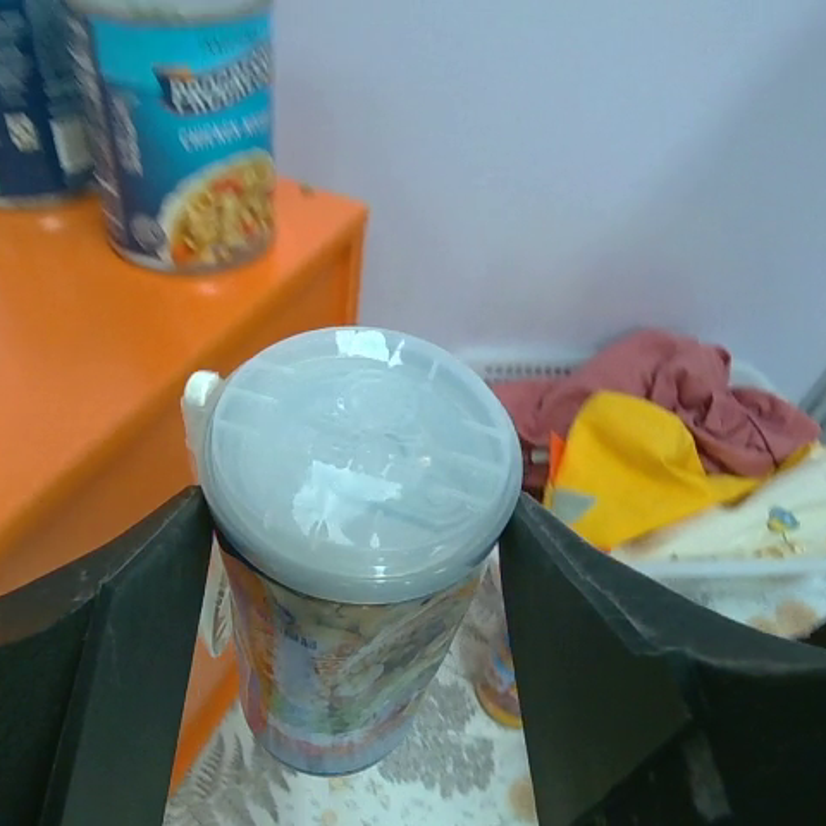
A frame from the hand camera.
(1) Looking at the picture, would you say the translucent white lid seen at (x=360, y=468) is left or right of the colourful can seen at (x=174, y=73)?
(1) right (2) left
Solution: 1
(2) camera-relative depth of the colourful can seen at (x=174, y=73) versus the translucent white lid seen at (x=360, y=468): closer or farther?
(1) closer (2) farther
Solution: 2
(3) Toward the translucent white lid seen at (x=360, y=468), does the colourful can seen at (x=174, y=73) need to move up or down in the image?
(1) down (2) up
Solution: 1
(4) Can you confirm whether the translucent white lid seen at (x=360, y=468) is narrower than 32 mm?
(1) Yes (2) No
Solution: 2
